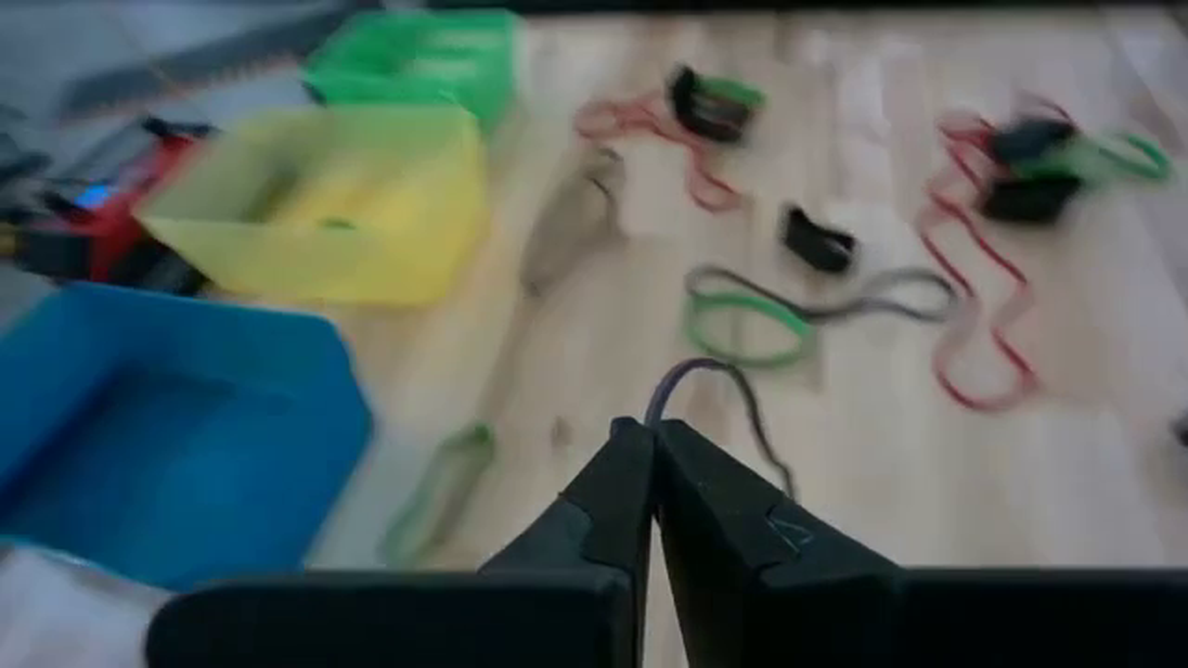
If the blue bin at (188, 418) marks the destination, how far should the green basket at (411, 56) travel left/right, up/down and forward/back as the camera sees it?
2.3 inches to the left, then 12.0 inches down, then 8.4 inches back.
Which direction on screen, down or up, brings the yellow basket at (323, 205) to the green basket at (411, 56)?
Up.
